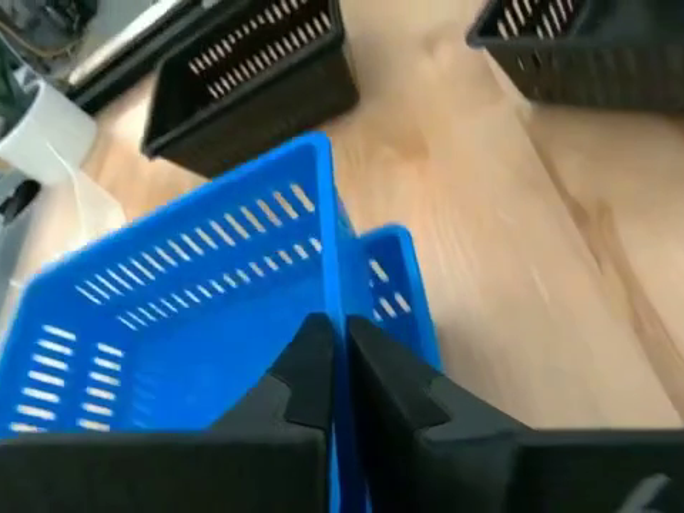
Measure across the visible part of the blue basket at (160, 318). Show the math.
Actual size ~ 16.3 cm
Edges: (3, 350), (410, 239)
Apparent size = sqrt((410 - 3)**2 + (350 - 239)**2) = 422 px
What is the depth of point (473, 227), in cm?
22.6
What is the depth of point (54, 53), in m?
4.358
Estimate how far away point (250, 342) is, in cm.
19.1
